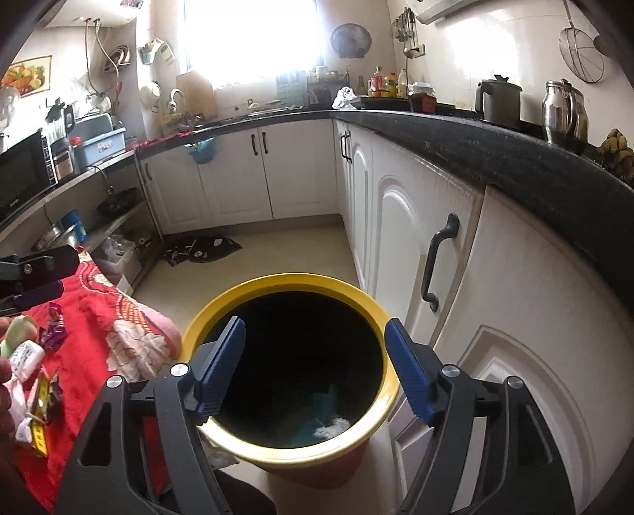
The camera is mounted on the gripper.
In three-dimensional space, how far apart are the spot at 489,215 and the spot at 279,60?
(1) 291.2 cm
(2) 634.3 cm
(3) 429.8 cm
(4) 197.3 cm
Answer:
4
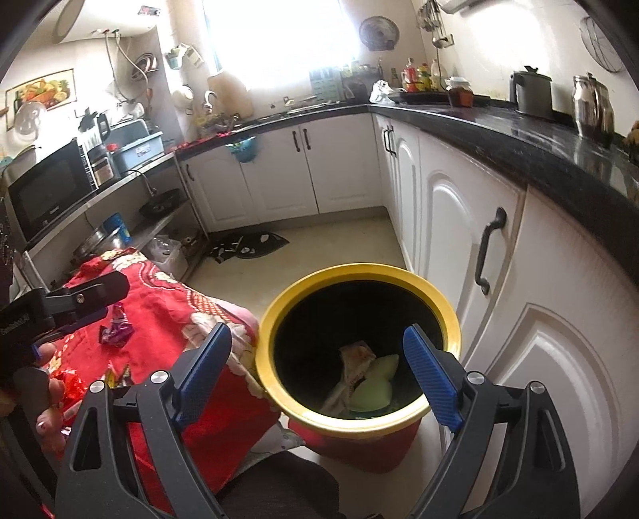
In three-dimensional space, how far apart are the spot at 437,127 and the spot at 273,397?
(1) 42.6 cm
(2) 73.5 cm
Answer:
1
